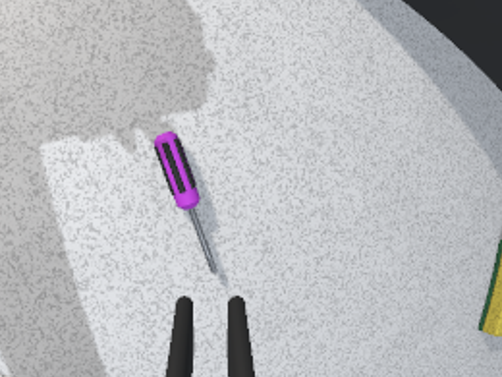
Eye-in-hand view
[request] lateral delta fingertips to pixel (292, 341)
A rough figure will do.
[reply] 6 centimeters right
[request] How far above or below the gripper's pointing line is pixel (292, 341) in the wrist camera image? A rough figure will do.
[reply] 9 centimeters down
[request] need to line the fingers up with the screwdriver, which way, left or right?
[reply] Left
[request] Determine the axial distance between the fingertips and the screwdriver. A rough figure will do.
[reply] Approximately 10 centimeters
[request] Pixel (292, 341) — depth? A rough figure will do.
[reply] Approximately 24 centimeters
